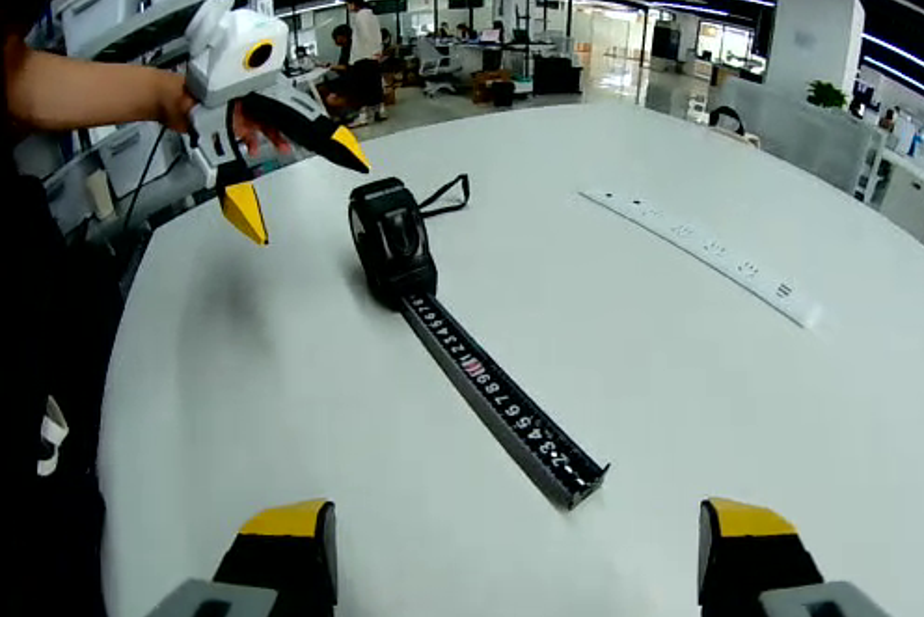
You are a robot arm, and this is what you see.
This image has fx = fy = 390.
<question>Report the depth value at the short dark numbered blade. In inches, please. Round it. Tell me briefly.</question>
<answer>It's about 8 inches away.</answer>
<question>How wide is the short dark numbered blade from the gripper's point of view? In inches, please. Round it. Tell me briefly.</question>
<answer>I'd put it at 1 inch.</answer>
